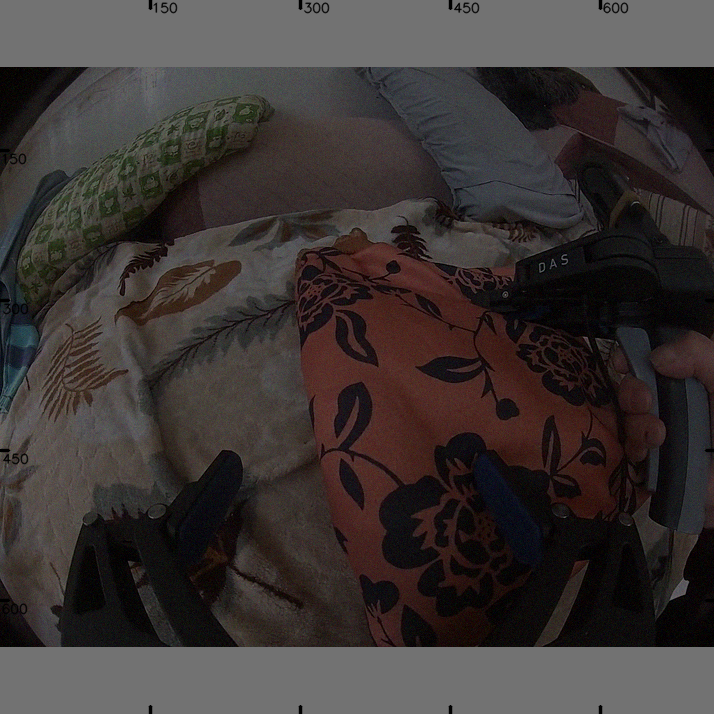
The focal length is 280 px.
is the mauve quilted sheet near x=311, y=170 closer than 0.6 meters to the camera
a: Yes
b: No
a

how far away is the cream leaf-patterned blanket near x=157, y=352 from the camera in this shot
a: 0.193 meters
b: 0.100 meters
a

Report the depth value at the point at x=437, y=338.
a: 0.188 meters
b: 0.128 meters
b

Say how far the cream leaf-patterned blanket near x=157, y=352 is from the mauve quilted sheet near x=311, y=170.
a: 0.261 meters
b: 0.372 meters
b

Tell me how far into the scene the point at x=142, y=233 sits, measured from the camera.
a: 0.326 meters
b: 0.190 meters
a

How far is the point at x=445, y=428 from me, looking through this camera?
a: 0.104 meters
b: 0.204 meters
a

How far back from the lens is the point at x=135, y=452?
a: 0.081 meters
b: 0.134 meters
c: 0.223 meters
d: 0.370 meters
b

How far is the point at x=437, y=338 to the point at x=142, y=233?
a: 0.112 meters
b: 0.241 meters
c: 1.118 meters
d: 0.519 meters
d

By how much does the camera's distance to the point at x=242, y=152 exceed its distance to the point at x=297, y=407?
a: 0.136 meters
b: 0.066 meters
a

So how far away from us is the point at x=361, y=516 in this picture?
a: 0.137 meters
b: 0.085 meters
b

